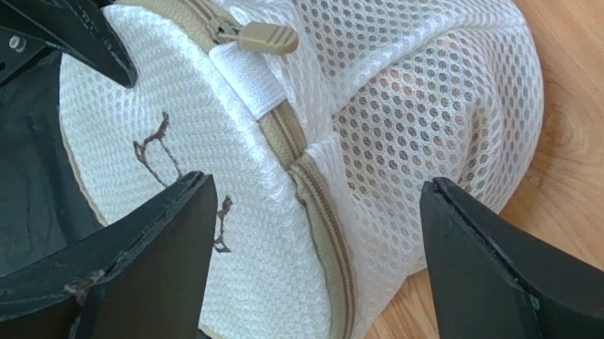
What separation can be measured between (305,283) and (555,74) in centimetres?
15.1

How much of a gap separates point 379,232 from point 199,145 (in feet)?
0.217

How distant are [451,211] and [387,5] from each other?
110mm

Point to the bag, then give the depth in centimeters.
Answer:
[387, 70], 20.0 centimeters

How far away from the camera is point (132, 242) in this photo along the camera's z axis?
0.102 meters

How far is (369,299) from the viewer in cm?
20.1

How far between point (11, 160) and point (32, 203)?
1.42 inches

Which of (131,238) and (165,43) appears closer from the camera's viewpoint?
(131,238)

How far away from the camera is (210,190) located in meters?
0.149

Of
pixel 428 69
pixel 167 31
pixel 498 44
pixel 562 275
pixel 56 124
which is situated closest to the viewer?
pixel 562 275

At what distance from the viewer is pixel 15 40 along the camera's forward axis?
0.387m

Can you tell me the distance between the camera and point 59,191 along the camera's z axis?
0.361m

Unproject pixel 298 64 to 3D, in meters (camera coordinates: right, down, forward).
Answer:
(-0.001, -0.032, 0.180)

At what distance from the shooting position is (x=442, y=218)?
127mm

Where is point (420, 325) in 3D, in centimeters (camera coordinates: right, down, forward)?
(5.2, 6.7, 26.4)

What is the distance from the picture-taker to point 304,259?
18.4 centimetres

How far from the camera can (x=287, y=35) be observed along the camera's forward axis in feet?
0.551

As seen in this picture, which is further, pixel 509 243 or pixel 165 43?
pixel 165 43
